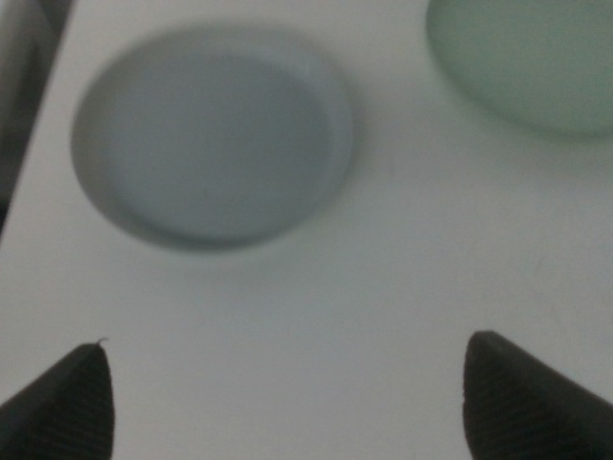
depth reading for the surface at (x=113, y=125)	40 centimeters
camera-to-surface at (x=104, y=53) distance	44 centimeters
range the surface at (x=289, y=300) to the surface at (x=104, y=53)	24 centimeters
closer one (the surface at (x=166, y=352), the surface at (x=484, y=375))	the surface at (x=484, y=375)
the surface at (x=289, y=300) observed depth	36 centimeters
the surface at (x=367, y=385) distance from viewpoint	34 centimeters
the surface at (x=201, y=306) camera distance	35 centimeters
